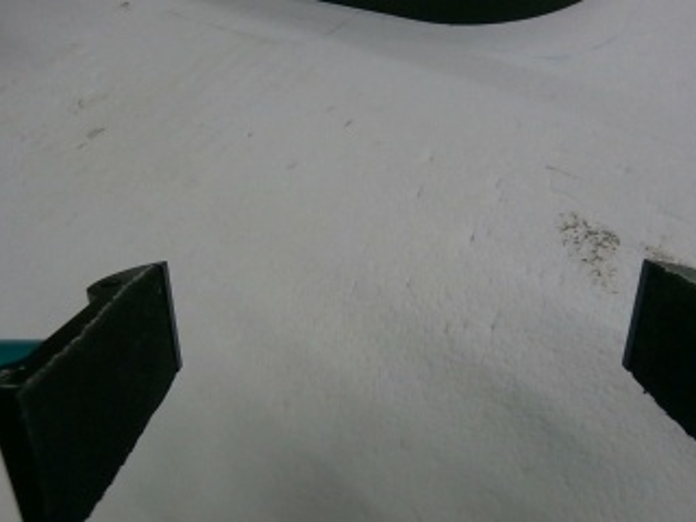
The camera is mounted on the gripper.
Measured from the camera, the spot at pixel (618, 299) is 14 cm away.
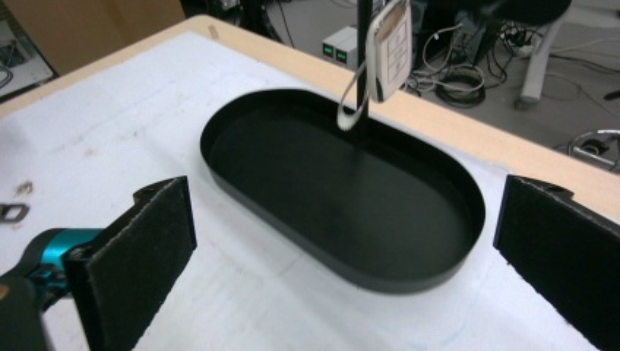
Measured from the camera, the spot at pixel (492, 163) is 35 cm away.
